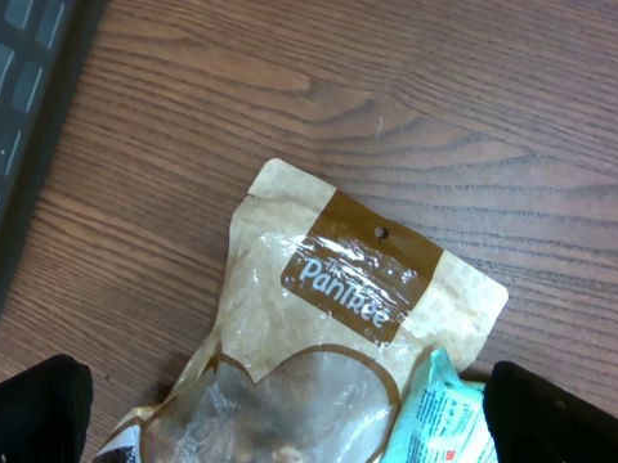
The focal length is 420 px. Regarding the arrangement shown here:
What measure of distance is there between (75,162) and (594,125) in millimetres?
309

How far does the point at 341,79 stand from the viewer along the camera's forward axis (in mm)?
249

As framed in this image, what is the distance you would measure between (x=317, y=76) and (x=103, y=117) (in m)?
0.14

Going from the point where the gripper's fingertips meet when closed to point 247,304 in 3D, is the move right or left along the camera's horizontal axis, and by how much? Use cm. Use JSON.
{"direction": "left", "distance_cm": 2.5}

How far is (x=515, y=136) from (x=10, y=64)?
0.27 meters

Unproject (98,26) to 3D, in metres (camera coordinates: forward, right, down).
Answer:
(0.264, -0.138, -0.134)

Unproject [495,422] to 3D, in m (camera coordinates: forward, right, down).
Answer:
(0.094, 0.041, 0.042)

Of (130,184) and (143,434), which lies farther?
(130,184)

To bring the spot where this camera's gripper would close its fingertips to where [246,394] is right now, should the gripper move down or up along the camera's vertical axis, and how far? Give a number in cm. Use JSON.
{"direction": "down", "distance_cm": 4.9}

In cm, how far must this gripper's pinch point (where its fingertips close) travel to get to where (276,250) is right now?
12.9

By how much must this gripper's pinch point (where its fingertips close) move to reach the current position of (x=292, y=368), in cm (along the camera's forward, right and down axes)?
(12.6, -0.2, 3.9)

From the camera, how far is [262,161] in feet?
0.83

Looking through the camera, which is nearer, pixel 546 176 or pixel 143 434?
pixel 143 434

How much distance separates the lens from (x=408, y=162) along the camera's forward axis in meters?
0.24

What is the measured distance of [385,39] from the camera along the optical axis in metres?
0.25

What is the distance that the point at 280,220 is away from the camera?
225 millimetres

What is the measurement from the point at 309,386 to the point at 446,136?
0.16m

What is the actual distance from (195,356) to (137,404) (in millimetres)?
51

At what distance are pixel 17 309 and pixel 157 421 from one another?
0.13 metres

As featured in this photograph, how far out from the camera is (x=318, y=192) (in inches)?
9.48

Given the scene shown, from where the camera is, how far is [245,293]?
0.714 feet

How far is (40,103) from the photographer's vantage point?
225mm

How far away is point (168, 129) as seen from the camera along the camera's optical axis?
0.26m

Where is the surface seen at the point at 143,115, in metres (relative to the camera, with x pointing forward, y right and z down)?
(0.259, -0.105, -0.074)
